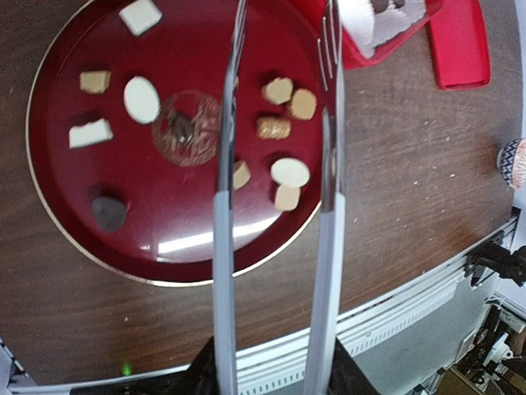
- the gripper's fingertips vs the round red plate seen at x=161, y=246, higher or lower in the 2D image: lower
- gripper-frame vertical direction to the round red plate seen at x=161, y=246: down
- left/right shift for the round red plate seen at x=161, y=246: left 114 millimetres
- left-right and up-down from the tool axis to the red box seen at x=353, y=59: right 76 millimetres; up 118 millimetres
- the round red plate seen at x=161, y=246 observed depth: 266 millimetres
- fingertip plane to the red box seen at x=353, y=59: 206 millimetres
